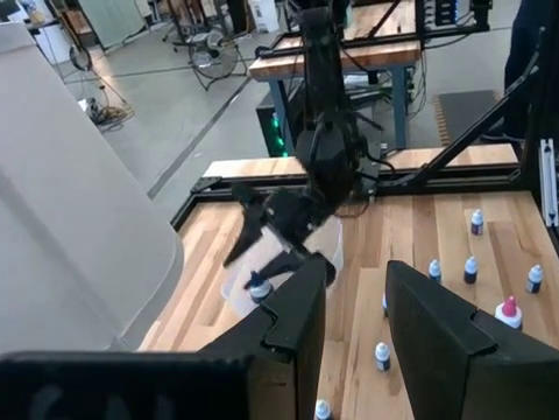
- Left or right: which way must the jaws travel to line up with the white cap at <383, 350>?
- From what I can see, right.
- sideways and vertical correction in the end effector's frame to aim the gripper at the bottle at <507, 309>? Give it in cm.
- It's 20cm right and 20cm down in the gripper's frame.
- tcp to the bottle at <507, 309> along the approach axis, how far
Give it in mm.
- 277mm along the approach axis.
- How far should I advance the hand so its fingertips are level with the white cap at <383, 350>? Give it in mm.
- 306mm more.
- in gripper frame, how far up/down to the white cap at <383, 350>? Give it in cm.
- Go 28cm down.
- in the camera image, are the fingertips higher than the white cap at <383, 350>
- Yes.
